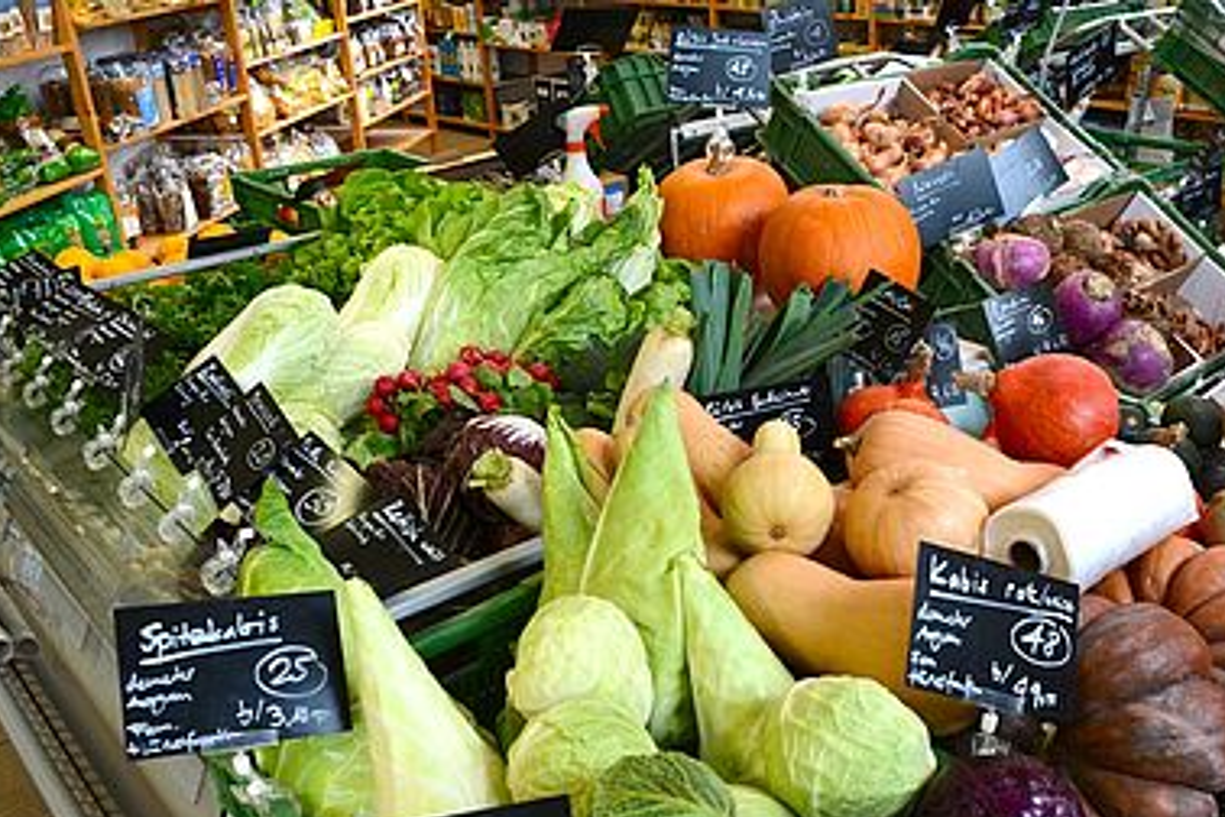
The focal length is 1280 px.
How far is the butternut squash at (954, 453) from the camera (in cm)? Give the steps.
Edge pixels: (843, 442), (1052, 480)
Physical span ~ 23.9 cm
Apparent span = sqrt((1052 - 843)**2 + (480 - 442)**2) = 212 px
Depth = focal length * physical span / apparent span = 1280 * 23.9 / 212 = 144.3 cm
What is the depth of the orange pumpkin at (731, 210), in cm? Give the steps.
Edge pixels: (721, 136), (721, 262)
Physical span ~ 23.7 cm
Apparent span = 262 - 136 = 126 px
Depth = focal length * physical span / apparent span = 1280 * 23.7 / 126 = 240.8 cm
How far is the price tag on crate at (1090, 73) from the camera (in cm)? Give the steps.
Edge pixels: (1118, 34), (1054, 97)
Physical span ~ 22.9 cm
Apparent span = sqrt((1118 - 1054)**2 + (97 - 34)**2) = 90 px
Depth = focal length * physical span / apparent span = 1280 * 22.9 / 90 = 325.7 cm
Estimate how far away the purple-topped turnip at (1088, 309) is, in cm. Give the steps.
Edge pixels: (1087, 269), (1087, 349)
Physical span ~ 14.3 cm
Apparent span = 349 - 269 = 80 px
Depth = focal length * physical span / apparent span = 1280 * 14.3 / 80 = 228.8 cm
